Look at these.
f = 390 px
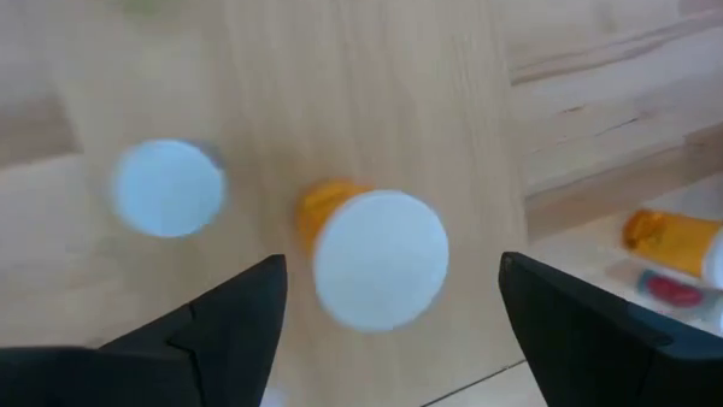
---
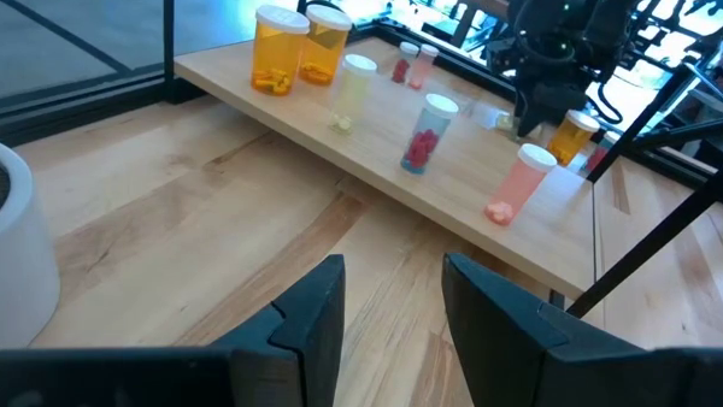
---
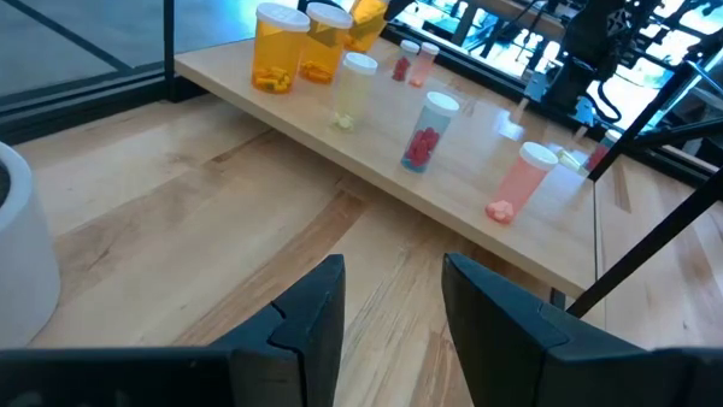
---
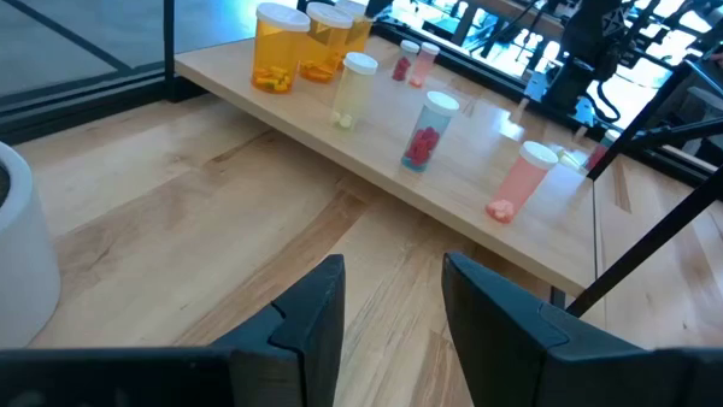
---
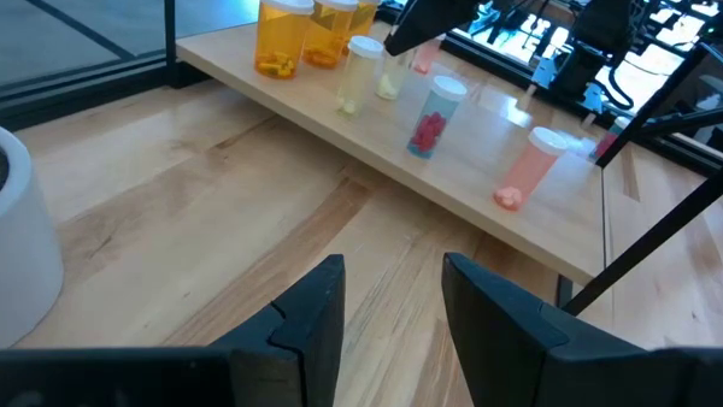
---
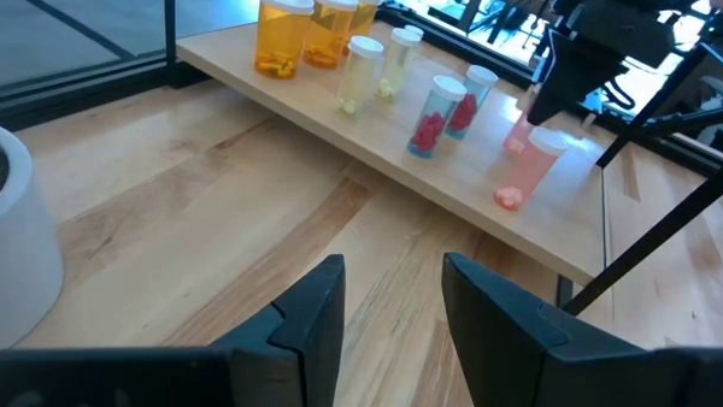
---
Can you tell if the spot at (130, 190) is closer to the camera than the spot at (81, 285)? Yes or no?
No

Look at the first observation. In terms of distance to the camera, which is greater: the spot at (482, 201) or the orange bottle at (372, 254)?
The spot at (482, 201) is further away.

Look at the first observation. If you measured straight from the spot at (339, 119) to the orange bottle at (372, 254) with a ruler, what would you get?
Somewhere around 7.5 centimeters.

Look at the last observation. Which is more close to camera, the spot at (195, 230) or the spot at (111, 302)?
Should be the spot at (111, 302).

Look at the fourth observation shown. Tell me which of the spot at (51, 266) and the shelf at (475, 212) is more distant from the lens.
The shelf at (475, 212) lies farther out.

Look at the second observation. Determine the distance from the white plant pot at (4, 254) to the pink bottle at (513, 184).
Roughly 29.0 centimeters.

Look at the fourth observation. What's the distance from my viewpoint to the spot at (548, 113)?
The camera is 68.2 centimeters from the spot at (548, 113).

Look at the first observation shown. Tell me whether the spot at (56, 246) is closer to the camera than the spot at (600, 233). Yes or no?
Yes

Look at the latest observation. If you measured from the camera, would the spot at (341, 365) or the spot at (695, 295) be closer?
The spot at (341, 365) is in front.

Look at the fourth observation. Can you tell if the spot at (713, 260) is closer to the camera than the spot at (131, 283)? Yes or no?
No

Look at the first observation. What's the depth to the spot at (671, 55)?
I'd say 28.9 centimeters.

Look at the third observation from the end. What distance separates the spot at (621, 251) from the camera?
I'd estimate 42.0 centimeters.

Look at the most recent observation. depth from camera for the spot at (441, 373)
I'd estimate 22.4 centimeters.

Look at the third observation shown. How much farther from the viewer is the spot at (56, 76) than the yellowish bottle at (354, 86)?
Depth difference is 145.7 centimeters.

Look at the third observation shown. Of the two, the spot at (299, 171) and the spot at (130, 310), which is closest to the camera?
I'd say the spot at (130, 310).

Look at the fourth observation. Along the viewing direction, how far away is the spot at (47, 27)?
Looks like 210.2 centimeters.

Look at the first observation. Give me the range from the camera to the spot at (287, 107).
It's 16.3 centimeters away.

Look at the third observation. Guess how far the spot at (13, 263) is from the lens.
15.5 centimeters from the camera.

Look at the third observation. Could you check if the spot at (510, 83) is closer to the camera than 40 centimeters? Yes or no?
No

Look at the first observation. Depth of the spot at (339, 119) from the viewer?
17.1 centimeters.

